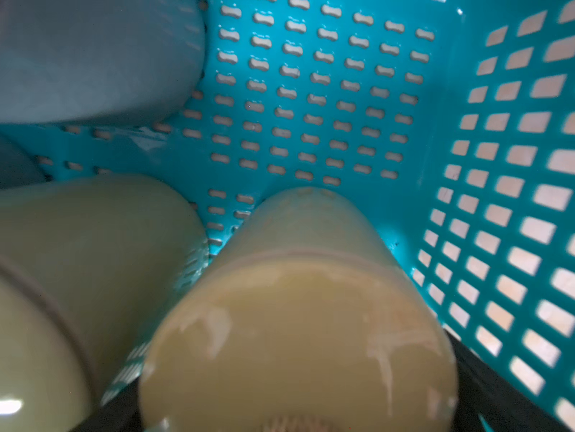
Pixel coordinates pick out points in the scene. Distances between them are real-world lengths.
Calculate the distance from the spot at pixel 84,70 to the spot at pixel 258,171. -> 77 mm
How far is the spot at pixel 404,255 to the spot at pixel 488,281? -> 51 mm
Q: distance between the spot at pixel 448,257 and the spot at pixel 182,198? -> 144 mm
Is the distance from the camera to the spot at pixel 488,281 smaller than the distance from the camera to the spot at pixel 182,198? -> yes
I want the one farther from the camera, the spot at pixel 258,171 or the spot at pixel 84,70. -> the spot at pixel 258,171
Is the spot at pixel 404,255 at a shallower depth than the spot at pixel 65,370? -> no
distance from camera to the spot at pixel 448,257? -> 114 mm
